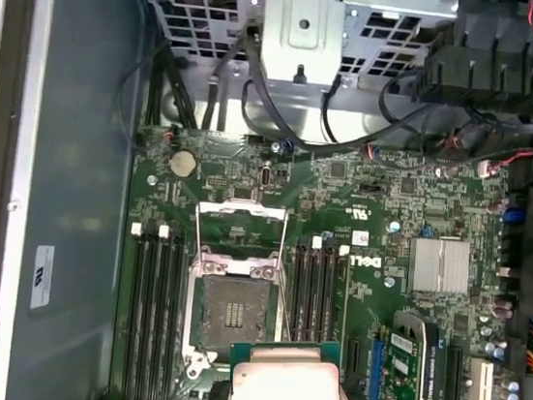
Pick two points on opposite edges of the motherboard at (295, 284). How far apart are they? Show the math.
Actual size ≈ 30.4 cm
Edge pixels: (121, 275), (498, 295)
Apparent size = √((498 - 121)² + (295 - 275)²) = 378 px
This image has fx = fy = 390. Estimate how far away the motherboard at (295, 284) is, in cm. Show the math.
Distance from the camera = focal length × actual size / apparent size = 390 × 30.4 / 378 = 31.4 cm
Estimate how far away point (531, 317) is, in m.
0.277
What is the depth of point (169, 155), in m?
0.305
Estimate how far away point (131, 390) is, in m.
0.294
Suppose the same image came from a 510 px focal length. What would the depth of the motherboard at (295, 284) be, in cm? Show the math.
Distance from the camera = focal length × actual size / apparent size = 510 × 30.4 / 378 = 41.0 cm
